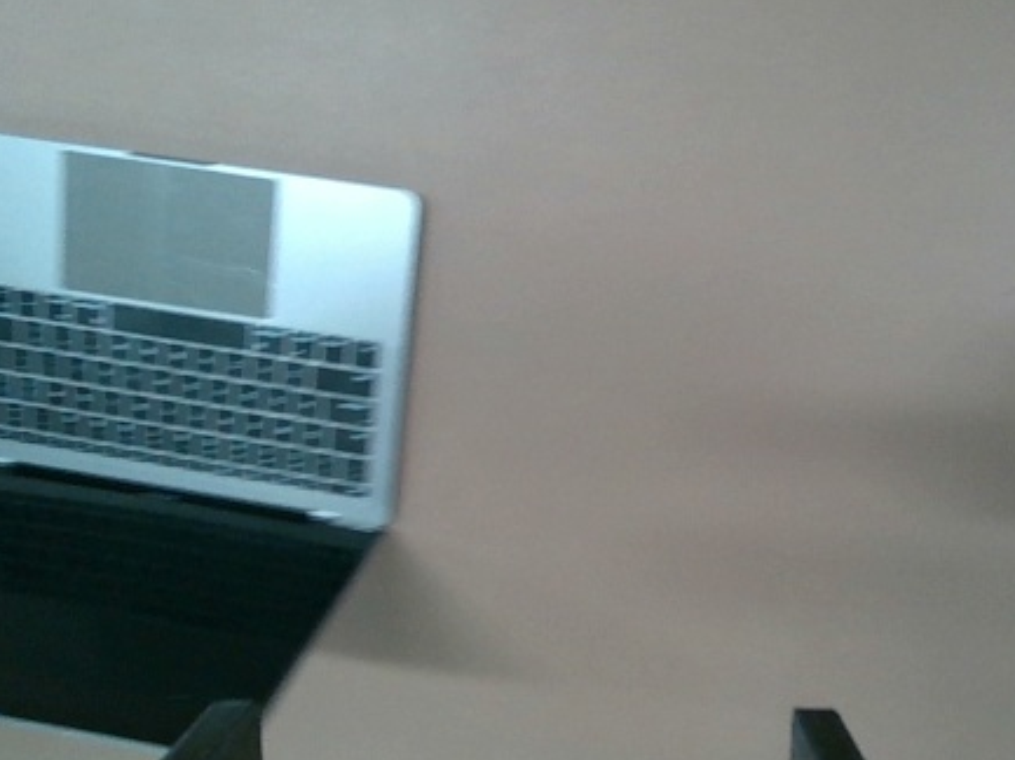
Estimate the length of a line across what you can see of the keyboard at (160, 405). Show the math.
Real span ≈ 10.0 cm
Opposite edges: (152, 463), (175, 312)
Span in pixels = √((175 - 152)² + (463 - 312)²) = 153 px
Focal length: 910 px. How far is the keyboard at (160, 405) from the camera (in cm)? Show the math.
Depth = focal length · real span / span in pixels = 910 · 10.0 / 153 = 59.5 cm
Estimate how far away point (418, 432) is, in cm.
56.8
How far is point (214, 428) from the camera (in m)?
0.571
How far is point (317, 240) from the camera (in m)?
0.540
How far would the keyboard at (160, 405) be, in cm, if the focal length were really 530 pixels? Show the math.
Depth = focal length · real span / span in pixels = 530 · 10.0 / 153 = 34.6 cm
